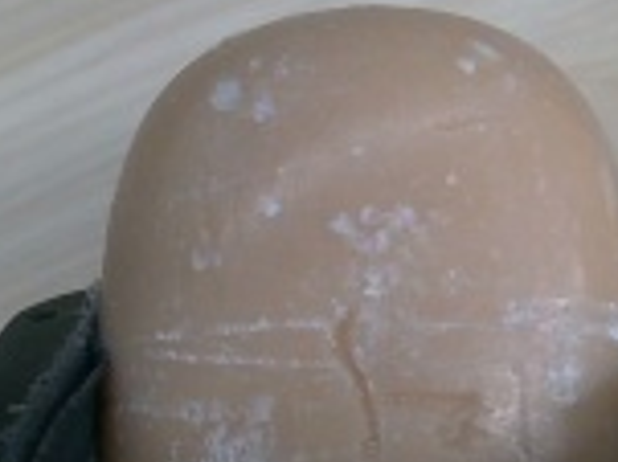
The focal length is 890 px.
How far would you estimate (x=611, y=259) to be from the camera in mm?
84

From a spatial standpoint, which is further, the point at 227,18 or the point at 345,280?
the point at 227,18

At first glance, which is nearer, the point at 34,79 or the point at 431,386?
the point at 431,386

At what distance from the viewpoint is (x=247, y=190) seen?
0.081 m

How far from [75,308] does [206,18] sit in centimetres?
11.8

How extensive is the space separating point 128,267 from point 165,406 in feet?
0.046

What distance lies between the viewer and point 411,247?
0.079 m

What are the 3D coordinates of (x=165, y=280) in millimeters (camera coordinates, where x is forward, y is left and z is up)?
(81, 13, -5)

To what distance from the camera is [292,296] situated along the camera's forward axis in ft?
0.256

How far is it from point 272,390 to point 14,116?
0.415 feet

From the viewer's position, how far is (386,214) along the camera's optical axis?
0.261 feet

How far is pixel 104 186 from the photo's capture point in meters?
0.182

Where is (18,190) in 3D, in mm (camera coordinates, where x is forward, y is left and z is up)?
(179, 59, 8)

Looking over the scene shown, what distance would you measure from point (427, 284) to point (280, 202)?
15mm

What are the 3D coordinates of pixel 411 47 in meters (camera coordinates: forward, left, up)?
(0.088, -0.010, 0.018)

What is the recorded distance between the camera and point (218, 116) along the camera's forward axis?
0.280 feet

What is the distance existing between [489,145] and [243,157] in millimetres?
23

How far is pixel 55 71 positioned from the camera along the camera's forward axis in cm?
18.7

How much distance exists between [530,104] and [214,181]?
3.1 cm

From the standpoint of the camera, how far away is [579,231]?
0.083 metres

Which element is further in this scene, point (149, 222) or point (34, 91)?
point (34, 91)
